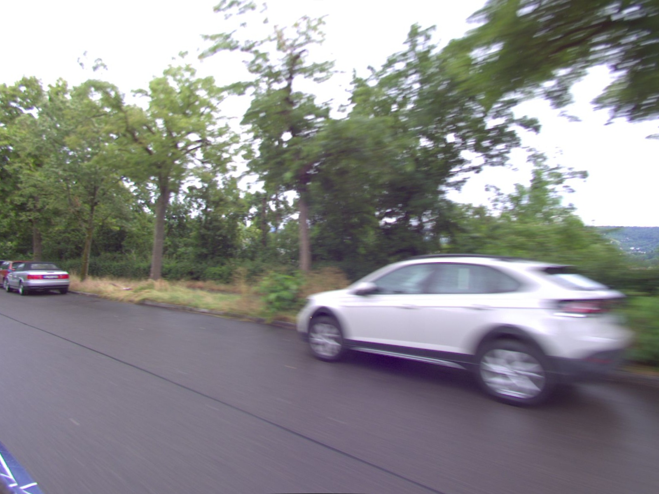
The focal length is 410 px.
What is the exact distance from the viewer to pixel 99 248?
31.1 m

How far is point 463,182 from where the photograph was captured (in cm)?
1305

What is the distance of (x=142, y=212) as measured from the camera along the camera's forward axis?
29.5 metres

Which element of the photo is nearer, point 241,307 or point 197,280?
point 241,307

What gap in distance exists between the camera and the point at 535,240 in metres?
12.2

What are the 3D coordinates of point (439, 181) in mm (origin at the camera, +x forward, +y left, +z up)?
(13366, -3558, 2072)

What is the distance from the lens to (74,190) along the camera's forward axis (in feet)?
70.1

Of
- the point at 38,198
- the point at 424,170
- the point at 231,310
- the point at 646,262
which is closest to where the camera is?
the point at 646,262

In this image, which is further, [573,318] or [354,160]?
[354,160]

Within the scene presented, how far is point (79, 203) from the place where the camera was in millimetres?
24694

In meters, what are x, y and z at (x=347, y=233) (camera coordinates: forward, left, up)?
(14.48, -0.63, 0.48)

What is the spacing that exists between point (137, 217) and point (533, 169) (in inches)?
854

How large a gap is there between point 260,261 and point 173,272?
464cm

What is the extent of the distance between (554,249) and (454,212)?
2875mm

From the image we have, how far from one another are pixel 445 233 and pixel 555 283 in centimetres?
955

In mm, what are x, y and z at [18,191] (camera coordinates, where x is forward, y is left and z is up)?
(24150, 18579, 3212)

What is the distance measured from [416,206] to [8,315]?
36.6 feet

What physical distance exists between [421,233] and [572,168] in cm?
874

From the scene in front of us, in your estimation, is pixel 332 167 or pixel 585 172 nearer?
pixel 332 167

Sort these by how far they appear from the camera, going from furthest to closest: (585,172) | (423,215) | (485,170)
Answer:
(585,172) > (423,215) > (485,170)

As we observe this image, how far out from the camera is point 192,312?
1163 centimetres

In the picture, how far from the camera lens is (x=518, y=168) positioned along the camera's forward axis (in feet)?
58.7

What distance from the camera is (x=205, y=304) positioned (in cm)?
1182
